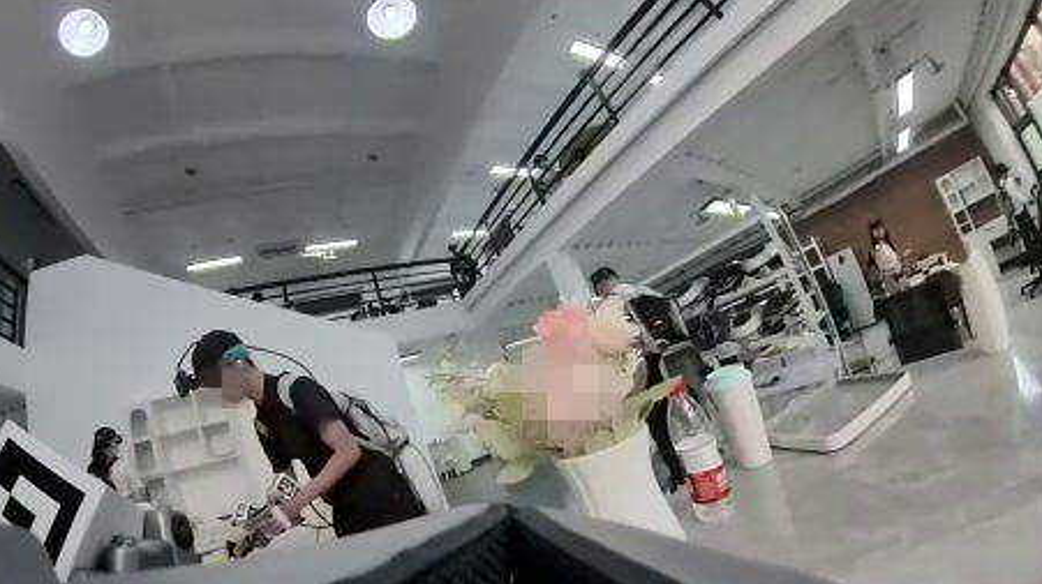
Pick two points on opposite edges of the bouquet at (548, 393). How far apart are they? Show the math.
Actual size: about 13.8 cm
Edges: (475, 429), (635, 352)
Apparent size = sqrt((635 - 475)^2 + (429 - 352)^2) = 178 px
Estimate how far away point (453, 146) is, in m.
5.555
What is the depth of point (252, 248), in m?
7.171
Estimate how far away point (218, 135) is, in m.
4.317
